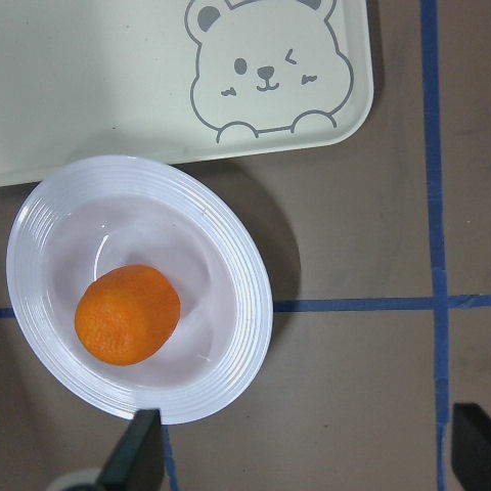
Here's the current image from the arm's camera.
From a fixed spot the same distance from both, which of the plate at column 110, row 212 or the orange at column 127, row 316 would need more zoom to fill the frame?

The orange

On which side should I place a label so it sits over the plate at column 110, row 212, right or left?

Left

If someone wrote a minus sign in front of their answer for the length of the orange at column 127, row 316 minus the length of the plate at column 110, row 212, did they err?

No

